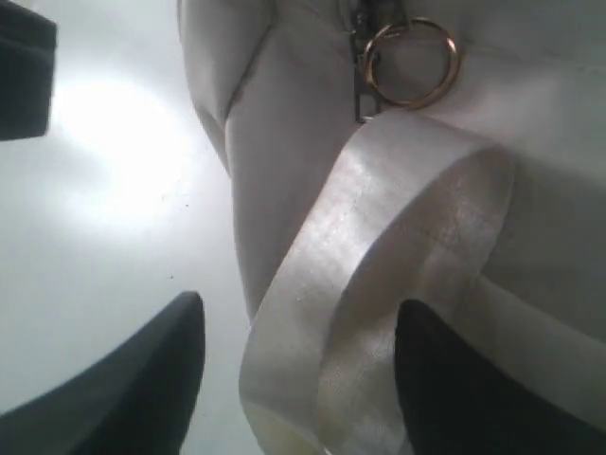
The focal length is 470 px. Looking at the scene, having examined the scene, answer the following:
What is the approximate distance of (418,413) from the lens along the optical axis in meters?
0.099

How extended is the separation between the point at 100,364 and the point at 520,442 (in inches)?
2.64

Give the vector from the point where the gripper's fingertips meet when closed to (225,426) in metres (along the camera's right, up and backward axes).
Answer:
(-0.040, -0.086, -0.134)

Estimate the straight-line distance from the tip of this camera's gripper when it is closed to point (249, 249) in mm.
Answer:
69

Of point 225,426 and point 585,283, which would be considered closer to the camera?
point 585,283

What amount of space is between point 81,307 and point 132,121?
17.6 centimetres

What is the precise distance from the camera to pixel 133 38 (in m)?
0.515

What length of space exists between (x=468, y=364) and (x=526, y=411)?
0.59 inches

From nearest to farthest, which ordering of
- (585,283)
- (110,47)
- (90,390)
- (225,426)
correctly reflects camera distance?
(90,390)
(585,283)
(225,426)
(110,47)

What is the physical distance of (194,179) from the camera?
357mm

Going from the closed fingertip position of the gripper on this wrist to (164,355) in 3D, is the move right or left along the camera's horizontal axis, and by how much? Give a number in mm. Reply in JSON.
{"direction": "left", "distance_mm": 25}

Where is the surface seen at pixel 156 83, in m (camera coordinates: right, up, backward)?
(-0.138, 0.117, -0.447)

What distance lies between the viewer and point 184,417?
103mm

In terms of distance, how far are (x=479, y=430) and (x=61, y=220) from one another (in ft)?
1.518

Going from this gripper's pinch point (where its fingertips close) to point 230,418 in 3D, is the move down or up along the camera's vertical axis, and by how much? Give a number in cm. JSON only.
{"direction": "down", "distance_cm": 8.2}

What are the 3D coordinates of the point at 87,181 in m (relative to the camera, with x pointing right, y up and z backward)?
(-0.206, 0.024, -0.453)

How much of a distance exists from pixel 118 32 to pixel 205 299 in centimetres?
38.5

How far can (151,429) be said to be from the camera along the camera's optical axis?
0.082 meters

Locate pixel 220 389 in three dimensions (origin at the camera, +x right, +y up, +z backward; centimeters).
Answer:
(-4.6, -10.3, -26.6)

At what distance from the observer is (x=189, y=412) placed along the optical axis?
108 millimetres

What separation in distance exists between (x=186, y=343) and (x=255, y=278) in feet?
0.278

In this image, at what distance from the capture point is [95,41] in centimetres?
57.2

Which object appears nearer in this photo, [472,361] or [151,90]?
[472,361]

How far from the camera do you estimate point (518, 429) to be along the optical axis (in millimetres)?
67

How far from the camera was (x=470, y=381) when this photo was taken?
0.081m

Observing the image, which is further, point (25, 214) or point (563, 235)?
point (25, 214)

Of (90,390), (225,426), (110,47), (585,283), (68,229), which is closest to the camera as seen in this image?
(90,390)
